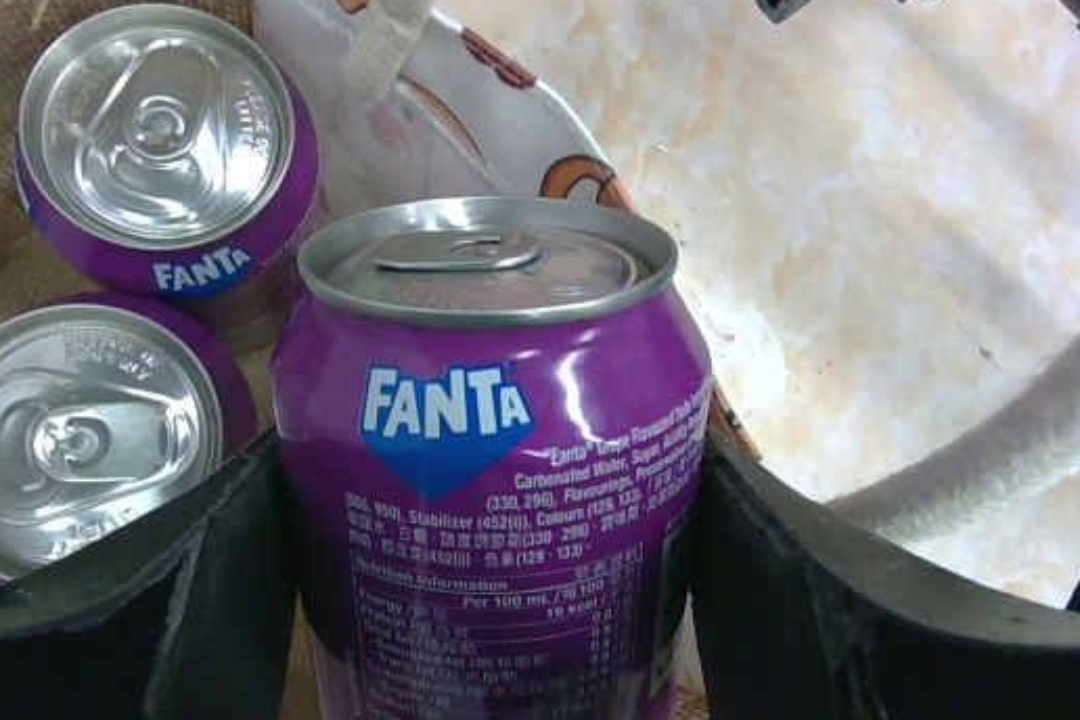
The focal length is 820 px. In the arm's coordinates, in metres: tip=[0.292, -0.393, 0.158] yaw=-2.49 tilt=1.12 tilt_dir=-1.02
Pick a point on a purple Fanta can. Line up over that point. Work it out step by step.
Purple Fanta can: at (495, 467)
Spot straight below the gripper: (499, 447)
Error right in the image ≈ -0.010 m
Error up in the image ≈ -0.007 m
Image right, in the arm's axes = (cos(yaw), sin(yaw)) = (cos(-2.49), sin(-2.49)) = (-0.795, -0.606)
Image up, in the arm's axes = (-sin(yaw), cos(yaw)) = (0.606, -0.795)
Move = error right · image right + error up · image up = -0.010 · (-0.795, -0.606) + (-0.007) · (0.606, -0.795) = (0.004, 0.012) m
Goal = tip + move = (0.292, -0.393) + (0.004, 0.012) = (0.296, -0.381) m
Distance to move = √(0.004² + 0.012²) = 0.013 m
Lined up to begin with (within 0.02 m)? 0.013 < 0.02, so yes
